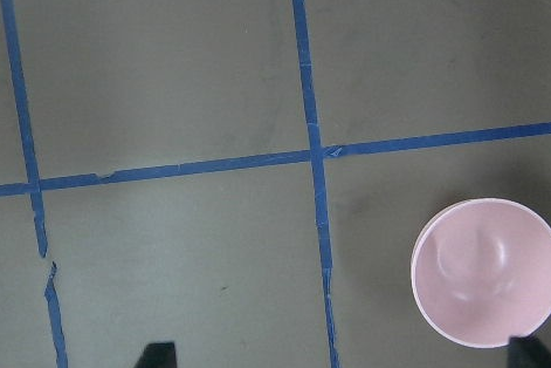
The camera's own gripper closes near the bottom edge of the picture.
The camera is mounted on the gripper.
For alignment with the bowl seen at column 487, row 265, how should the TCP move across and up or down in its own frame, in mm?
Go 147 mm right and 66 mm down.

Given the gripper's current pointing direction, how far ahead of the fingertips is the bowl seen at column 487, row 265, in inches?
Still 11.8 in.

